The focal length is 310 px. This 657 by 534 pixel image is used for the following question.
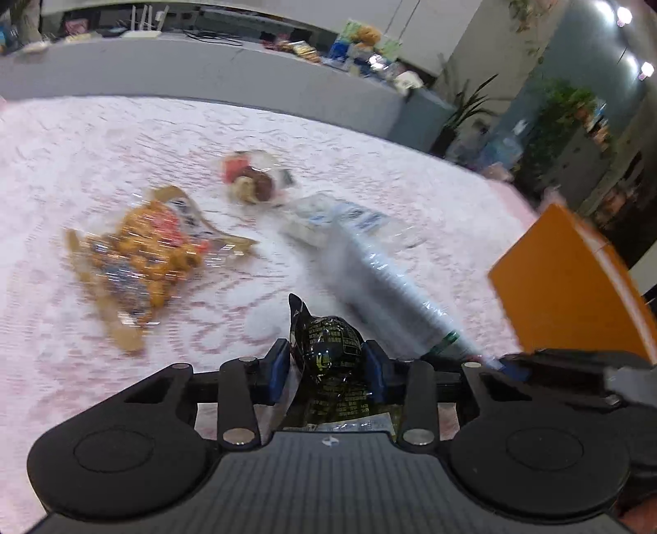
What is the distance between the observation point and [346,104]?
146.1 centimetres

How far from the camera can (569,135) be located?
180.2 centimetres

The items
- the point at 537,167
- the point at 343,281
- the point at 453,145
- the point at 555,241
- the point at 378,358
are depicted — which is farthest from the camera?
the point at 537,167

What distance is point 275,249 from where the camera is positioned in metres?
0.23

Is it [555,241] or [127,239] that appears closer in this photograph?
[127,239]

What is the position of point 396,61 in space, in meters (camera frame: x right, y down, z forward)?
(0.396, -1.281, 1.504)

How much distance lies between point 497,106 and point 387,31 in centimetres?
107.8

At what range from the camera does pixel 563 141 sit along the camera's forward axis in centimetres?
186.3

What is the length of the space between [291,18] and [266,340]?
1.74m

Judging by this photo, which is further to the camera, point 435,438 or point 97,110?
point 97,110

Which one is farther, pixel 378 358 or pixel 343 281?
pixel 343 281

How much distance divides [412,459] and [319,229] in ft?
0.64

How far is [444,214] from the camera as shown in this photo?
0.38m

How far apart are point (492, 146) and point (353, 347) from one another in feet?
8.15

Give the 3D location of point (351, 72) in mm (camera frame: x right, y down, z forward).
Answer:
(110, -1054, 1353)

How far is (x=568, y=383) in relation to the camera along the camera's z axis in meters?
0.13

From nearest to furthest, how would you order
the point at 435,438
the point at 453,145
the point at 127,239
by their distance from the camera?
1. the point at 435,438
2. the point at 127,239
3. the point at 453,145

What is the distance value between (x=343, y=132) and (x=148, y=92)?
131.5 centimetres

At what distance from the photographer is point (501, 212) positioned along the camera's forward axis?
19.01 inches

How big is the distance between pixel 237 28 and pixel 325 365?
178.2cm

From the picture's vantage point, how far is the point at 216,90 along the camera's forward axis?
123.4 centimetres

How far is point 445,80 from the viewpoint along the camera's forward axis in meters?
1.64

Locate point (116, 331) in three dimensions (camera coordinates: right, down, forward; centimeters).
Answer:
(-12.2, 3.2, 14.4)
